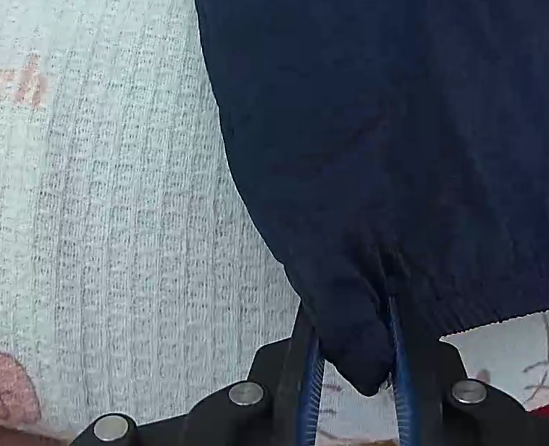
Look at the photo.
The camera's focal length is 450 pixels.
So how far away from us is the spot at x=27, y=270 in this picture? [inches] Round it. 6 inches
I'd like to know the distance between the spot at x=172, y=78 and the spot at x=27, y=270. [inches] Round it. 4 inches
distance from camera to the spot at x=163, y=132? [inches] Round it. 7 inches
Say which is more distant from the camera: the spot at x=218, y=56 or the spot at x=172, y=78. The spot at x=172, y=78
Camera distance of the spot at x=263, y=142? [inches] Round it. 6 inches
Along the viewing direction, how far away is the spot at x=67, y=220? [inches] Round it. 6 inches
